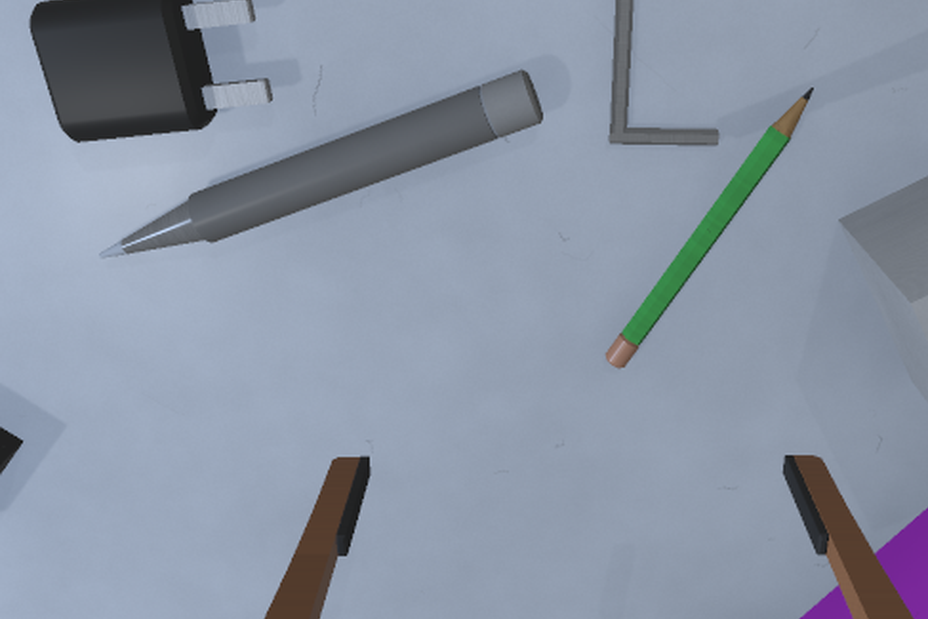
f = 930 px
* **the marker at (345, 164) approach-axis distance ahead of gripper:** 10.6 cm.
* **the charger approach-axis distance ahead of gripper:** 10.2 cm.
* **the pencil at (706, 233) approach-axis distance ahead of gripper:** 11.2 cm.
